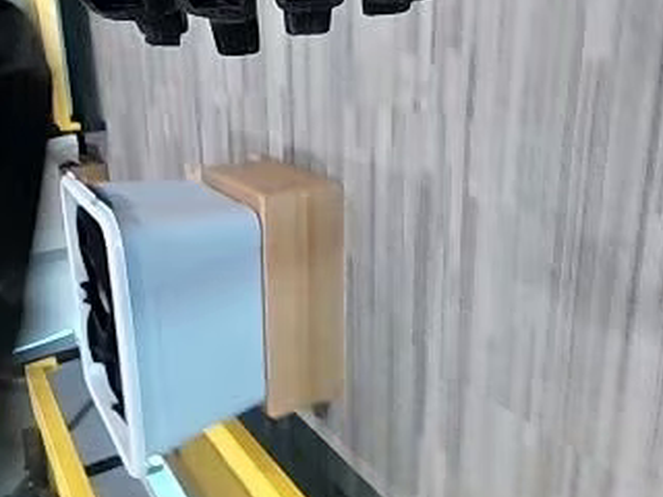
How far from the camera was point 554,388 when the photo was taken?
93.9 centimetres

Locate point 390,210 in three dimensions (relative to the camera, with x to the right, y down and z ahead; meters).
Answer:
(0.103, -0.070, 1.158)

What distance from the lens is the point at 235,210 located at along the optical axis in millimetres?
1160

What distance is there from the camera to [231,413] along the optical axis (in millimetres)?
1281

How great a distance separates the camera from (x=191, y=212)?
1.115 metres

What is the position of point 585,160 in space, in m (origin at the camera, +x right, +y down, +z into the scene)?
(0.311, -0.111, 0.824)

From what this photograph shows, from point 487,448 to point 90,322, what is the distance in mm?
876

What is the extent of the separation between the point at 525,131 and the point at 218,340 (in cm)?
67.0

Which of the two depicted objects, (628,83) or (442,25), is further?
(442,25)

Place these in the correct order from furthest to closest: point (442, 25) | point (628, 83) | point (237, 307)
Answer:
point (237, 307) > point (442, 25) > point (628, 83)

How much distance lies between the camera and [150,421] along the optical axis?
45.33 inches

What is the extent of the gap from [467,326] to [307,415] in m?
0.677

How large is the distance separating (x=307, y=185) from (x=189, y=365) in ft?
1.376

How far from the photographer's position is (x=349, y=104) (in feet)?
3.946

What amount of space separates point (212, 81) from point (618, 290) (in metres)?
1.240

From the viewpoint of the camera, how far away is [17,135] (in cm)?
8.3

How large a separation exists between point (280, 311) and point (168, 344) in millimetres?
244

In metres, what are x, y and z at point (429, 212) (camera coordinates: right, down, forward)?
(0.160, -0.061, 1.074)

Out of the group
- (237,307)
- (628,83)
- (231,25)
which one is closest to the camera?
(231,25)

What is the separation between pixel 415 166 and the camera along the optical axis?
3.547 ft

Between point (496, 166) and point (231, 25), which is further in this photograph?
point (496, 166)

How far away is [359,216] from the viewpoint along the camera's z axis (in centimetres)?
124.1
